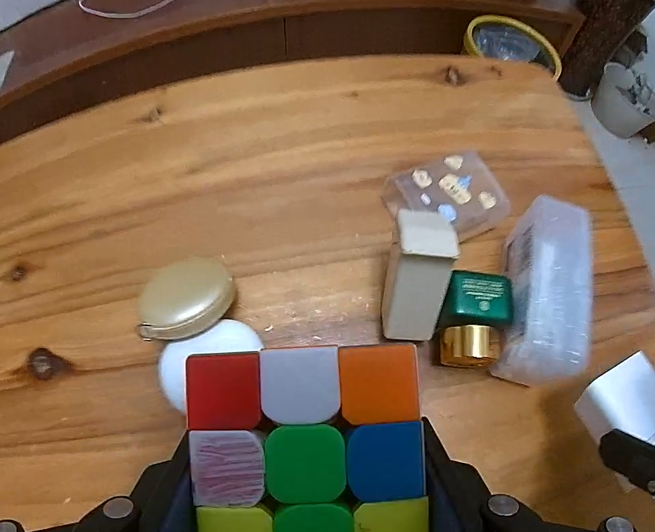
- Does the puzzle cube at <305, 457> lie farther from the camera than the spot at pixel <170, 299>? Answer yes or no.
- No
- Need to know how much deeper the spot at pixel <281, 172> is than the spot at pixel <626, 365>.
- Approx. 9.1 cm
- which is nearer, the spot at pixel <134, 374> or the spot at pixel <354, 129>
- The spot at pixel <134, 374>
